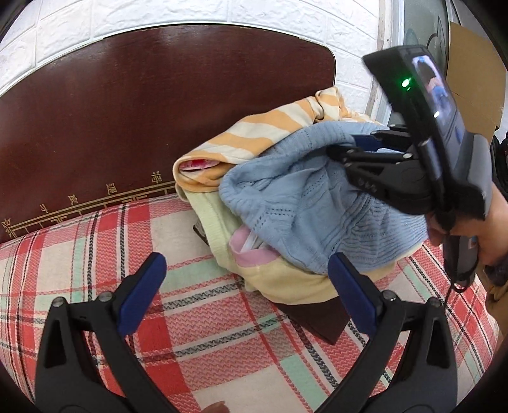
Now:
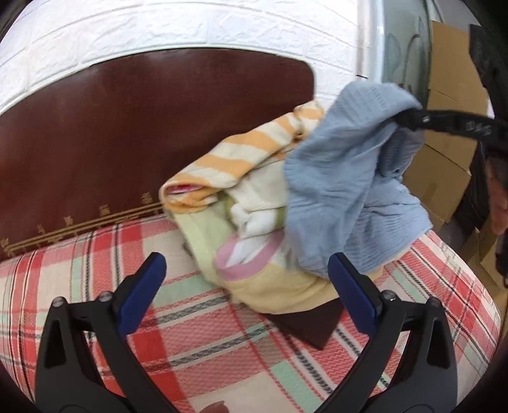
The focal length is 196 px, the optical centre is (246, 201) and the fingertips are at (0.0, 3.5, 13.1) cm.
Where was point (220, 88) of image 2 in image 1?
[239, 66]
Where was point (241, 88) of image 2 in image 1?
[261, 68]
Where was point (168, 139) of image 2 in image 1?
[182, 117]
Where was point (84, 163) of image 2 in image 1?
[92, 140]
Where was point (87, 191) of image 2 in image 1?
[94, 169]
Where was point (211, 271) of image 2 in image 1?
[223, 256]
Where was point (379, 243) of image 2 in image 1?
[394, 237]
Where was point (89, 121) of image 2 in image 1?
[99, 96]
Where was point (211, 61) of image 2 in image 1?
[231, 38]
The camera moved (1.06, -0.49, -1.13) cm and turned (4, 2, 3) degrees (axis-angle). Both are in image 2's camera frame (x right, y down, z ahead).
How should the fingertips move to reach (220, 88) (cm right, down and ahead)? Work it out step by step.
Match in image 1: (239, 66)
Lens distortion: too large to triangulate
Depth ≈ 23.1 cm
Right of the camera ≈ -3.5 cm
Down from the camera ≈ -15.2 cm
From the fingertips = (right, down, depth) - fingertips = (-3.5, -15.2, 23.1) - (0.0, 3.5, 13.1) = (-3.5, -18.7, 10.0) cm
Between the fingers? no
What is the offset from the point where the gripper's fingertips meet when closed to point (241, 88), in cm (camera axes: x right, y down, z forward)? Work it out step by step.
Match in image 1: (261, 68)
Lens distortion: too large to triangulate
Depth ≈ 24.2 cm
Right of the camera ≈ -0.8 cm
Down from the camera ≈ -15.9 cm
From the fingertips = (right, down, depth) - fingertips = (-0.8, -15.9, 24.2) - (0.0, 3.5, 13.1) = (-0.8, -19.4, 11.1) cm
Between the fingers? no
